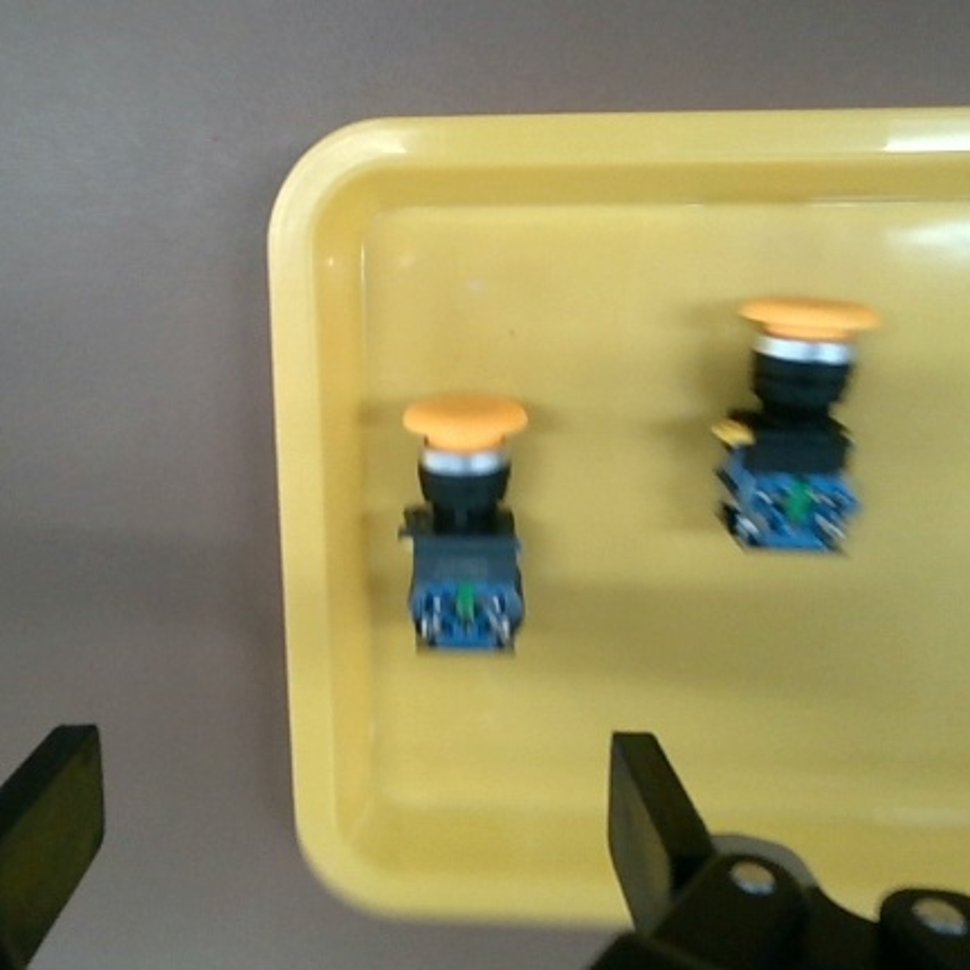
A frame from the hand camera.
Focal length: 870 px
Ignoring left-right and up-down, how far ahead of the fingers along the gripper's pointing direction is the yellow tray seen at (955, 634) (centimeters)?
13.3 centimeters.
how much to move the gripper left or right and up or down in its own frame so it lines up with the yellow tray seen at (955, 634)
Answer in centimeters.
Right: 19.9 centimeters, then down: 2.6 centimeters.
